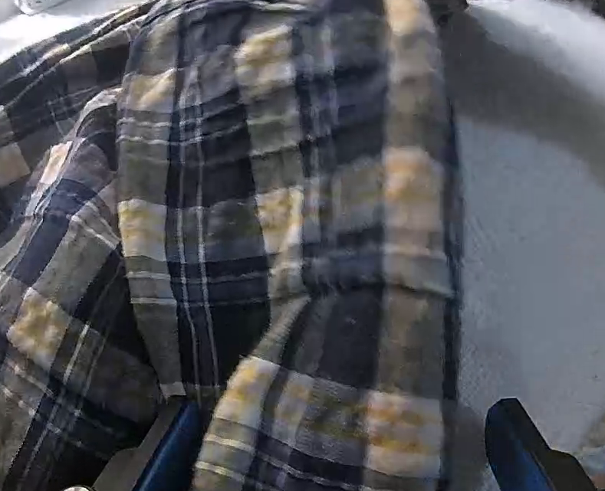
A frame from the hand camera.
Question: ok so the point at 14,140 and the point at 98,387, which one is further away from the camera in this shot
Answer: the point at 14,140

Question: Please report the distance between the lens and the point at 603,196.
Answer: 18.0 centimeters

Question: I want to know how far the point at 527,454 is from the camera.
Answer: 7.9 centimeters

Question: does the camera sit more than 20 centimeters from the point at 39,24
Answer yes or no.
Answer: yes

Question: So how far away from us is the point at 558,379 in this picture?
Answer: 13.2 centimeters

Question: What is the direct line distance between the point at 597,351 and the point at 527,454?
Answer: 8.2 centimeters

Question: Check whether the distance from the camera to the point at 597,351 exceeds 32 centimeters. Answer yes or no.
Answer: no

